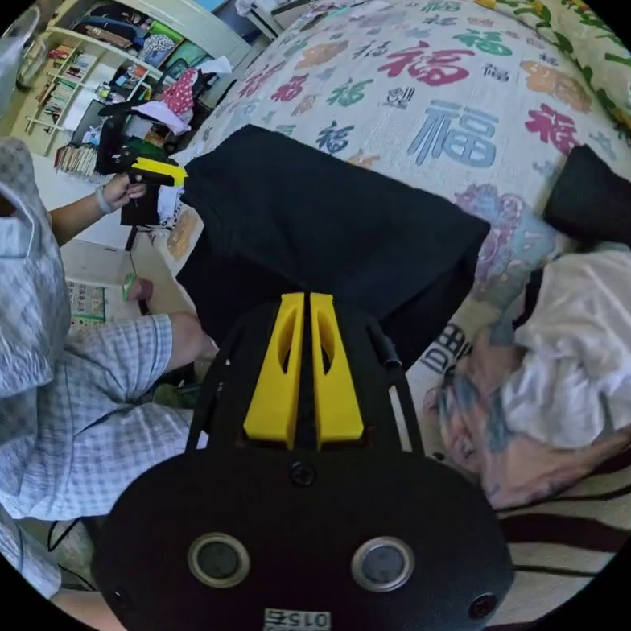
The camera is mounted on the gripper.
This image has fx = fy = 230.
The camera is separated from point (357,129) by 33.2 centimetres.
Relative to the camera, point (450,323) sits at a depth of 26.5 centimetres.
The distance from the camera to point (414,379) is 28.4 centimetres.
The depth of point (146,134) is 143.5 centimetres.
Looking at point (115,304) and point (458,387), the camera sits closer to point (458,387).
